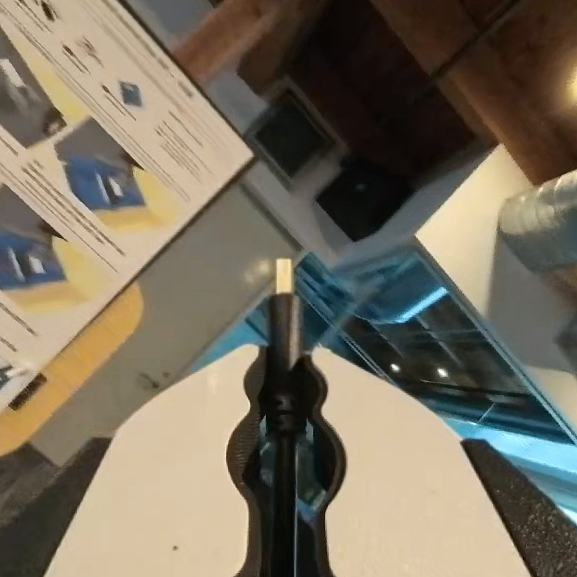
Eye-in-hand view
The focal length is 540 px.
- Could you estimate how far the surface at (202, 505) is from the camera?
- Around 75 mm.
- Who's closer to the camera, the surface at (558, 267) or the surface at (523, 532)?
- The surface at (523, 532).
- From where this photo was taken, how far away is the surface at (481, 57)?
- Around 3143 mm.
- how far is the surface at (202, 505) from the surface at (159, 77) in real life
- Around 644 mm.
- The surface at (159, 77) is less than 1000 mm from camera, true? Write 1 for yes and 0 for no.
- 1
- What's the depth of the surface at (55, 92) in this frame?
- Around 585 mm.
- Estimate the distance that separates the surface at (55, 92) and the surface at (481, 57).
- Around 3006 mm.
